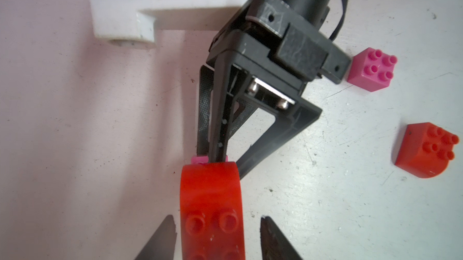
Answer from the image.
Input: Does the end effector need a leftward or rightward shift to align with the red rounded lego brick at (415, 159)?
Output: That's right.
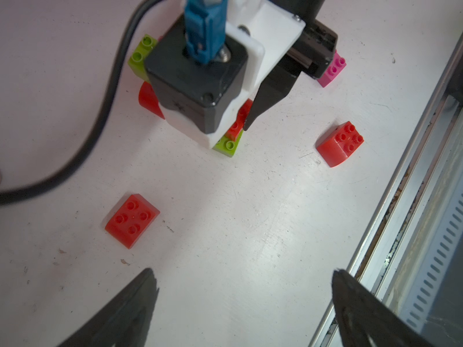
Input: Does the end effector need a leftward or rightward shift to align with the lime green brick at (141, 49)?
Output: That's left.
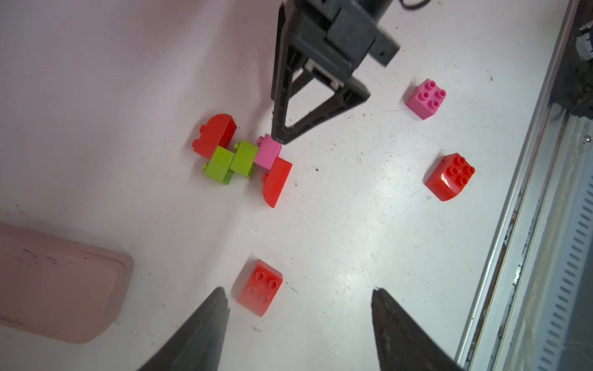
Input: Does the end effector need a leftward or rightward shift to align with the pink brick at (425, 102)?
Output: That's right.
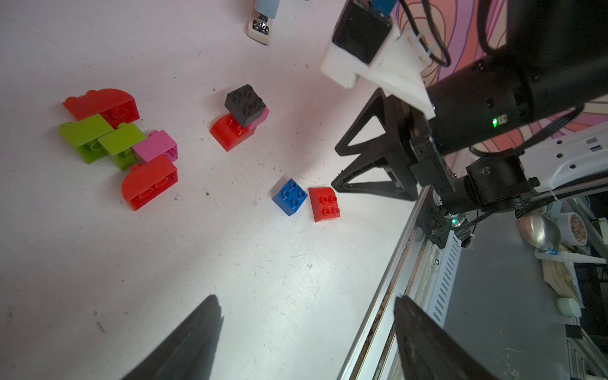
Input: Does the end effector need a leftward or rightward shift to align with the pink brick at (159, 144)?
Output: That's left.
